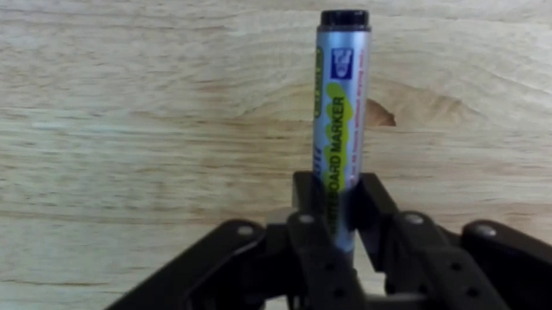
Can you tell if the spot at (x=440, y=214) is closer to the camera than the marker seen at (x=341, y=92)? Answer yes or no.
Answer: No.
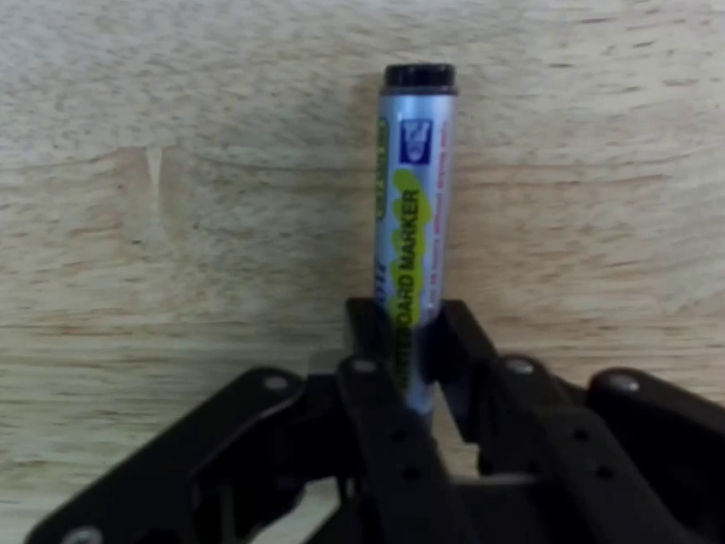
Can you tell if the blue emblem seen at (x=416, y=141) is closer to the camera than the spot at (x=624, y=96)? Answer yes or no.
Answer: Yes.
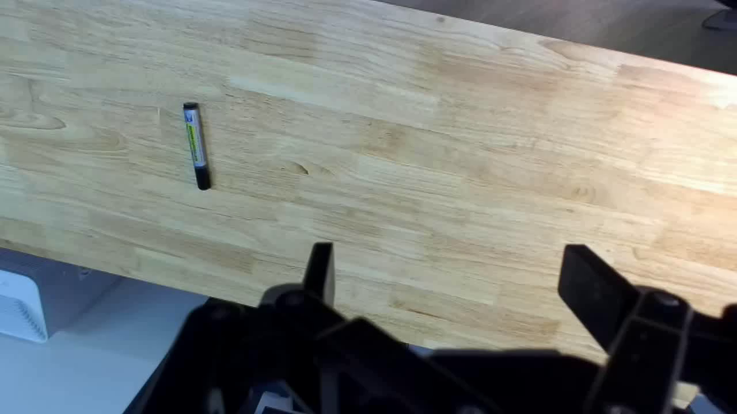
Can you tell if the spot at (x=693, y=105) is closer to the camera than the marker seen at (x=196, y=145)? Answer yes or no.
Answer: Yes.
